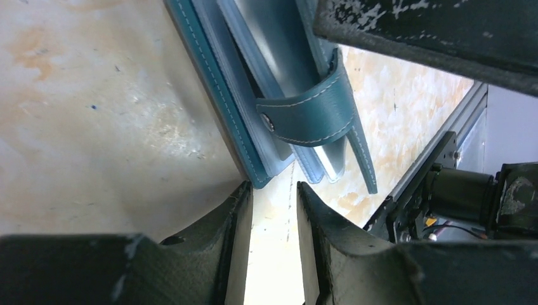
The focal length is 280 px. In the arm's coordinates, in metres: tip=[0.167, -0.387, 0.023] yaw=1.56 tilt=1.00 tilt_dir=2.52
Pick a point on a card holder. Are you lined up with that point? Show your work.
Card holder: pixel (290, 120)
Spot straight below the gripper: (263, 185)
Error right in the image ≈ -0.028 m, after correcting for the viewing angle (in raw pixels, the point is right of the landing spot)
Error up in the image ≈ 0.036 m
Image right, in the arm's axes = (cos(yaw), sin(yaw)) = (cos(1.56), sin(1.56)) = (0.011, 1.000)
Image up, in the arm's axes = (-sin(yaw), cos(yaw)) = (-1.000, 0.011)
Move = error right × image right + error up × image up = -0.028 × (0.011, 1.000) + 0.036 × (-1.000, 0.011) = (-0.036, -0.028) m
Goal = tip + move = (0.167, -0.387) + (-0.036, -0.028) = (0.131, -0.415) m
Length of the move = √((-0.036)² + (-0.028)²) = 0.046 m
Lined up (within 0.02 m)? 0.046 ≥ 0.02, so no
